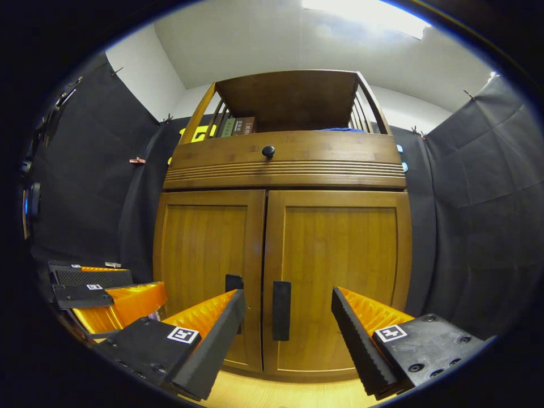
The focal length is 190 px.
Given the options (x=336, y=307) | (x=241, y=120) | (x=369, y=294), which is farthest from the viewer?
(x=241, y=120)

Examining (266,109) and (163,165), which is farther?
(163,165)

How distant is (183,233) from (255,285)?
0.628 ft

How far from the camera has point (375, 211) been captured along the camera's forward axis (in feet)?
0.927

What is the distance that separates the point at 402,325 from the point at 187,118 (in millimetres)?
1313

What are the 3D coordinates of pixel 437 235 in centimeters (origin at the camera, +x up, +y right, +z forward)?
(-20.0, 94.4, 69.8)

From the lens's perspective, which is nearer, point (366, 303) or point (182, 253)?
point (366, 303)

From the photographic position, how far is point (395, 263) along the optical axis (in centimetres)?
24.8

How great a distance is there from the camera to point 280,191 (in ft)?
1.082

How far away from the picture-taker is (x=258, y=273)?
0.298 metres

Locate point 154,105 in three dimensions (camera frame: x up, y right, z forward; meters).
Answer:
(1.032, -1.110, 1.164)

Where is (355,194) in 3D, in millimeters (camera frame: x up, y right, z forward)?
(21, 147, 298)

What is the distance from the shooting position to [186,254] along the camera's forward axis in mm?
334

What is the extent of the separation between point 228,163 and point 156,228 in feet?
0.785

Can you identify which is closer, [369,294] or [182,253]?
[369,294]

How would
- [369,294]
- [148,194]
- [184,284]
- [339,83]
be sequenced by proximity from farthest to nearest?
[148,194] > [339,83] > [184,284] > [369,294]

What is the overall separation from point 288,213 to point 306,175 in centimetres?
8.8

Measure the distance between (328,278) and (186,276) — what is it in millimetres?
284

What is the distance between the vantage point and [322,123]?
764 mm

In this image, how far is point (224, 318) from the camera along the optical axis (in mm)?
93

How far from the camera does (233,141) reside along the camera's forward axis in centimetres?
39.3

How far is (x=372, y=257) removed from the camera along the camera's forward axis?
0.863ft

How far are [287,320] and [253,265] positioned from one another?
126 millimetres
